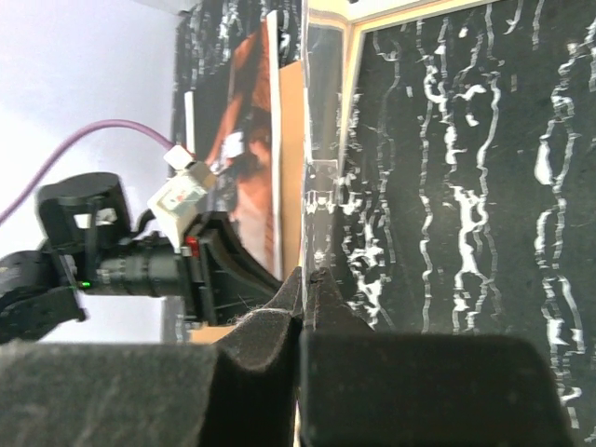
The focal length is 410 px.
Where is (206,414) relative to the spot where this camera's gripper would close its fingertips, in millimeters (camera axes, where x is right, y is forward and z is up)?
(-12, -116, 4)

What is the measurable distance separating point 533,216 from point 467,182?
2.13 inches

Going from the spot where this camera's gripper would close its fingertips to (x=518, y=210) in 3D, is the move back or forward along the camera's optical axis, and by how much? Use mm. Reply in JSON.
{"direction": "forward", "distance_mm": 99}

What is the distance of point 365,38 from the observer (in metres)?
0.377

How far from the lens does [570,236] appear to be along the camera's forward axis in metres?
0.222

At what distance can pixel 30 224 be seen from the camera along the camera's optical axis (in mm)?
751

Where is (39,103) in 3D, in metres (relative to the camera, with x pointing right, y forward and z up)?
(-0.458, 0.755, 0.213)

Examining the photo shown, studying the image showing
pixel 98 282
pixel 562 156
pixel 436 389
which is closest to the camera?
pixel 436 389

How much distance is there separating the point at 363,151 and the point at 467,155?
0.112 metres

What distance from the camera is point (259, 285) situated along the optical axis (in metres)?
0.397

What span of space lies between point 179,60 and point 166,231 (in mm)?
605

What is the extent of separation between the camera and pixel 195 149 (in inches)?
28.75

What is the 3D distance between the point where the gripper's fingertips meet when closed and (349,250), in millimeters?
238

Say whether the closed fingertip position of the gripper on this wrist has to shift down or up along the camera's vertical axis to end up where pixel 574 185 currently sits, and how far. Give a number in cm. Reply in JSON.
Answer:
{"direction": "up", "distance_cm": 4.1}

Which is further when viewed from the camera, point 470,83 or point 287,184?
point 287,184

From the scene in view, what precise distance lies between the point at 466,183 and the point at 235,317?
9.85 inches

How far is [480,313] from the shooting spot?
0.267m

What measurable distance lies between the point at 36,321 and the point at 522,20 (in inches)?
17.79

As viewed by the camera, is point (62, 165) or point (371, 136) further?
point (62, 165)

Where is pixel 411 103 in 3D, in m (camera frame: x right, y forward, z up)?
(0.094, 0.327, 0.099)

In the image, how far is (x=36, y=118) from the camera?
2.471ft

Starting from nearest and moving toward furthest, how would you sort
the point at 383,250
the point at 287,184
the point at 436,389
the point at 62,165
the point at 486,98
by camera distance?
the point at 436,389 → the point at 486,98 → the point at 383,250 → the point at 287,184 → the point at 62,165

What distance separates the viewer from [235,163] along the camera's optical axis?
0.593m

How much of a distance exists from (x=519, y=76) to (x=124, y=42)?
0.799m

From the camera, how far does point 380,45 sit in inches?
14.22

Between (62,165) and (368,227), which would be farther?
(62,165)

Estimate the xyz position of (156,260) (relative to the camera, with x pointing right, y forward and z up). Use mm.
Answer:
(-125, 372, -33)
